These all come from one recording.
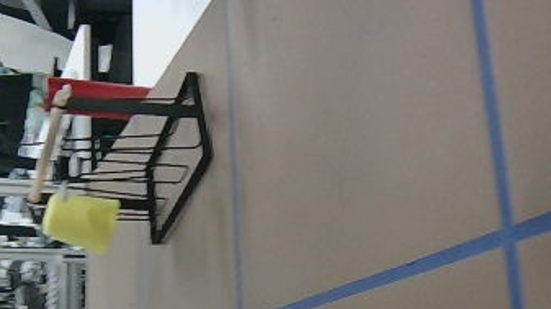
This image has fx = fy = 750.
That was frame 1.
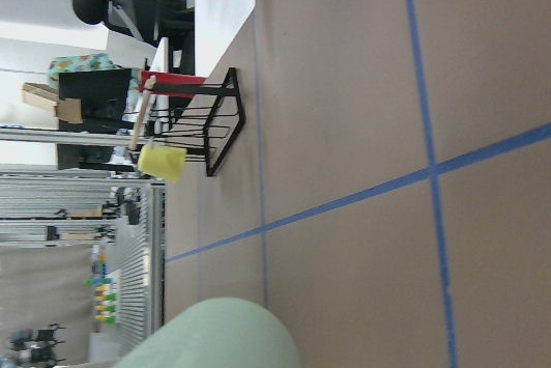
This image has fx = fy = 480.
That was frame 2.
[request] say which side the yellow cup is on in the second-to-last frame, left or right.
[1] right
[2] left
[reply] 2
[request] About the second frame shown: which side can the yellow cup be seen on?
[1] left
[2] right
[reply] 1
